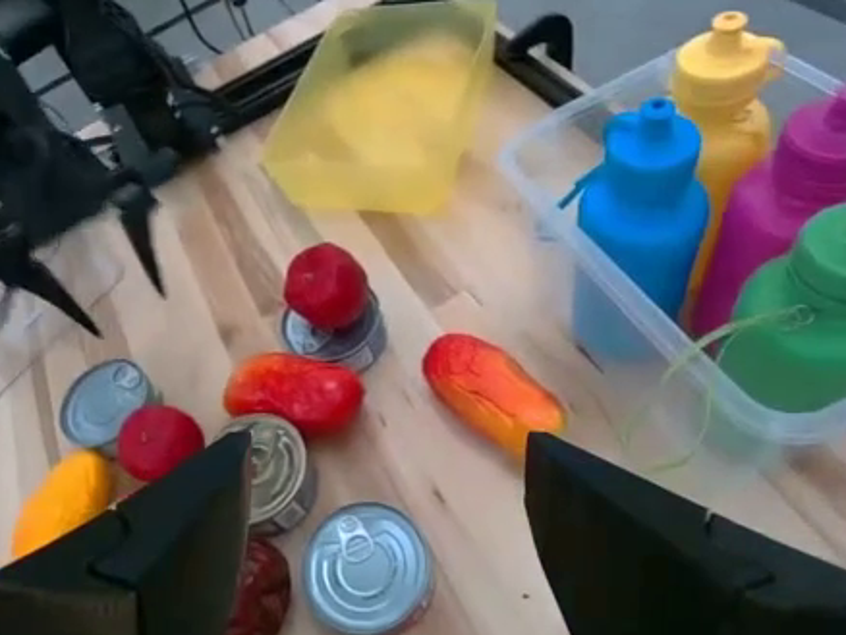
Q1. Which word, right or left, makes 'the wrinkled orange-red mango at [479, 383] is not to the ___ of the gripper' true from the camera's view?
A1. Left.

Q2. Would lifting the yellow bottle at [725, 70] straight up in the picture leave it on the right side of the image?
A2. Yes.

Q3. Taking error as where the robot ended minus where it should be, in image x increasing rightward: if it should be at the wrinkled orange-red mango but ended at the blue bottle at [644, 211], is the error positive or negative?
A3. Positive.

